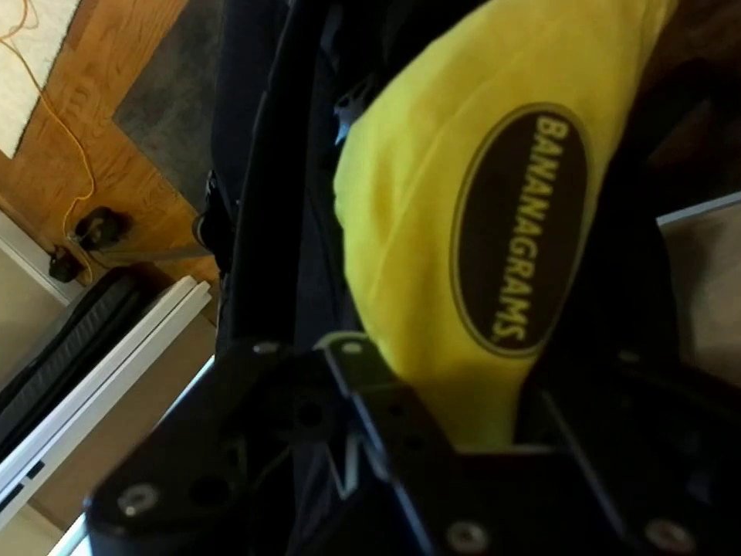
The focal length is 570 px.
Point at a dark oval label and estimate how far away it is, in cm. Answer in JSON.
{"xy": [519, 207], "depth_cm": 11.0}
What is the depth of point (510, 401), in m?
0.11
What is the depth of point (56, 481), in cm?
200.1
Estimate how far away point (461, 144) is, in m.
0.11
